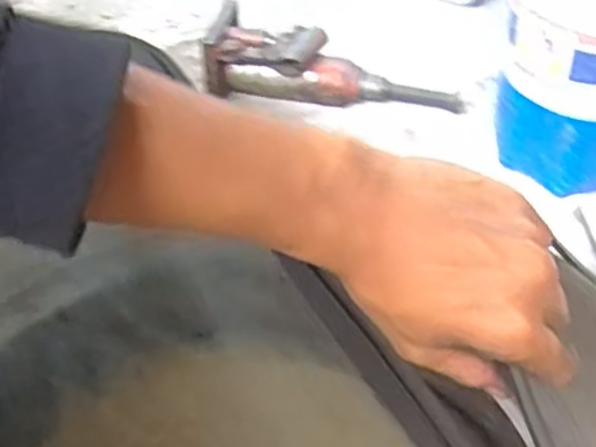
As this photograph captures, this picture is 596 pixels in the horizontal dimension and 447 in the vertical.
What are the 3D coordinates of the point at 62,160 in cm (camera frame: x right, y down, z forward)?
(-7.5, -2.0, 25.1)

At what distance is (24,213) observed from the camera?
0.254 metres

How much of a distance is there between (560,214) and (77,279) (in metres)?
0.461

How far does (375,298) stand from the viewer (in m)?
0.309

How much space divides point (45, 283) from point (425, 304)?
11.82 inches

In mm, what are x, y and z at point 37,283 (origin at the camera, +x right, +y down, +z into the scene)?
(-168, 38, 515)

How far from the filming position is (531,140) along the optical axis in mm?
763

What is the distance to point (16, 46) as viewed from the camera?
0.243 m

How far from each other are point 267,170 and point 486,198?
0.293 feet

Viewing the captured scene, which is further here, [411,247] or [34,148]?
[411,247]

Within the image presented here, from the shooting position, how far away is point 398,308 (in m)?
0.309

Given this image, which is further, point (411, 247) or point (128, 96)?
point (411, 247)

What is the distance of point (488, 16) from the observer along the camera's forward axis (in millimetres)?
1137

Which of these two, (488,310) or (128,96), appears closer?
(128,96)

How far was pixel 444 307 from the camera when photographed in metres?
0.299

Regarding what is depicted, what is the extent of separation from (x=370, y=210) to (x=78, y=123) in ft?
0.358

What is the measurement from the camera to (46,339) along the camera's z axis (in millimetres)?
471

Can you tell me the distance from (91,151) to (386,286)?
0.400ft

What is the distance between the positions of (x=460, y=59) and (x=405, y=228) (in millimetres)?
953

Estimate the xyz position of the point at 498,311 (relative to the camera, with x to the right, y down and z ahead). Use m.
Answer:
(0.072, 0.031, 0.291)

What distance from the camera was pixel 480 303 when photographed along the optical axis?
29.2 cm
